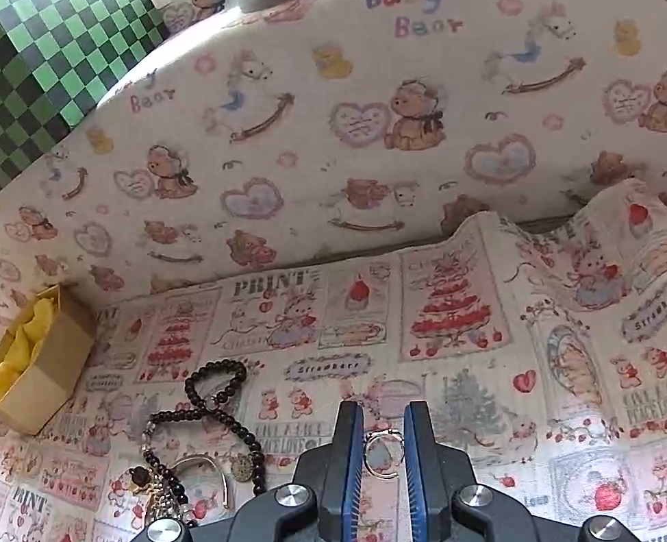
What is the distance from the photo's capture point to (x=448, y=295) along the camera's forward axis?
0.669ft

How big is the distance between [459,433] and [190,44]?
8.22 inches

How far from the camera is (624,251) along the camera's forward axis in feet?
0.547

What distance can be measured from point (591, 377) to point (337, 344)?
4.74 inches

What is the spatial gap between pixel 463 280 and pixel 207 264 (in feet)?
0.543

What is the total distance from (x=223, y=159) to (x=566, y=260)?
0.606 feet

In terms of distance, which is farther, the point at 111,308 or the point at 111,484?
the point at 111,308

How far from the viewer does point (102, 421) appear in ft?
0.752

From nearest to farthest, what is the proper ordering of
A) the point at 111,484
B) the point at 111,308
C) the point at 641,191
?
the point at 641,191, the point at 111,484, the point at 111,308

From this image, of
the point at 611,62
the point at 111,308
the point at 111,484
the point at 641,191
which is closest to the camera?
the point at 611,62

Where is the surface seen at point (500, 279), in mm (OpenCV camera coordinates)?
(75, 3, 180)

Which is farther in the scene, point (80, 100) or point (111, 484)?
point (111, 484)

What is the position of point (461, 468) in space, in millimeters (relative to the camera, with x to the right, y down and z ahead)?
(28, 44, 83)

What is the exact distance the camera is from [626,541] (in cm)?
5.1

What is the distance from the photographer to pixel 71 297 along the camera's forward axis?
306mm

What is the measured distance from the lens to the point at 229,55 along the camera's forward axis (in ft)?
0.544

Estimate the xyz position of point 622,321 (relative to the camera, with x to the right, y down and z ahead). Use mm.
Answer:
(131, 21, 158)

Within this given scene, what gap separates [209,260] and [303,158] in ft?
0.348

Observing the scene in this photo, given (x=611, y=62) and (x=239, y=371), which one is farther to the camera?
(x=239, y=371)

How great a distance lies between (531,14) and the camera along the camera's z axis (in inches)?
5.33

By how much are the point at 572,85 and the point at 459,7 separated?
6.3 cm

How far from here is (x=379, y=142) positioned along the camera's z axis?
0.640 feet

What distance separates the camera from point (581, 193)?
198 millimetres
